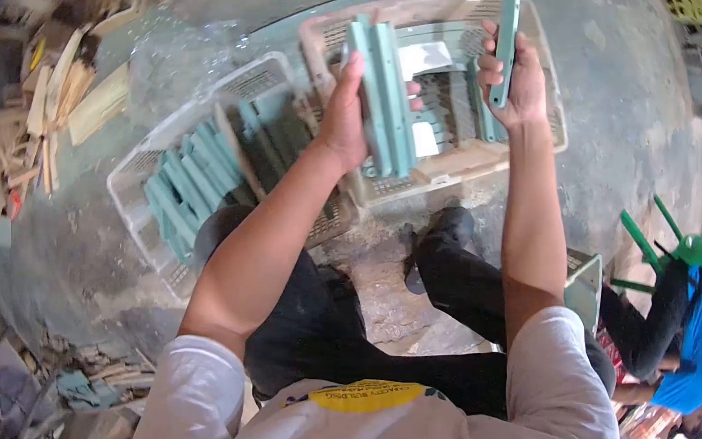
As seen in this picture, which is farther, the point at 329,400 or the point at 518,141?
the point at 518,141

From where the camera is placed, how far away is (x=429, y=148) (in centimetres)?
55.3

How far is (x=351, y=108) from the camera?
11.20 inches

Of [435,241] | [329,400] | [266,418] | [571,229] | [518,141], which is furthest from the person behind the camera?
[571,229]

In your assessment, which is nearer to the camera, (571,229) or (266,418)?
(266,418)

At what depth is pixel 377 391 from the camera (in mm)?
241

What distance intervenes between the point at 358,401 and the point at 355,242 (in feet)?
1.596

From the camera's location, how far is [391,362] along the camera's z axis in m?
0.422

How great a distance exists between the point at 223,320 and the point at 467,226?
60.8 centimetres

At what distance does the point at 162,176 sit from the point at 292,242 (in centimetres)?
40.5

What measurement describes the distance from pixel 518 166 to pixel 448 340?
739mm

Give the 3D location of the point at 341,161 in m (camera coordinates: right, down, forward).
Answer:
(-0.012, -0.068, 0.321)

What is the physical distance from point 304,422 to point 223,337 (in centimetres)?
12.6

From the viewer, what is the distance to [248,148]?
0.522 metres

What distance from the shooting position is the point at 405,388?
24.2cm

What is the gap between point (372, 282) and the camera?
0.739 meters

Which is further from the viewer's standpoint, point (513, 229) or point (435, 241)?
point (435, 241)

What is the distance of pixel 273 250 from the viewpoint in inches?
11.55

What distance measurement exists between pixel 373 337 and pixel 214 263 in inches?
26.06

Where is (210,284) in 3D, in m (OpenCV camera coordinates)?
(-0.145, 0.065, 0.255)

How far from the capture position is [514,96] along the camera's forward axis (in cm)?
28.5

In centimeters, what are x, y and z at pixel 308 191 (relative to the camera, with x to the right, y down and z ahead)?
(-4.7, -3.1, 30.8)

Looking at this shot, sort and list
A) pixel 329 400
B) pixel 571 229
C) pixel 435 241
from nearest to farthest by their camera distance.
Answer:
pixel 329 400
pixel 435 241
pixel 571 229
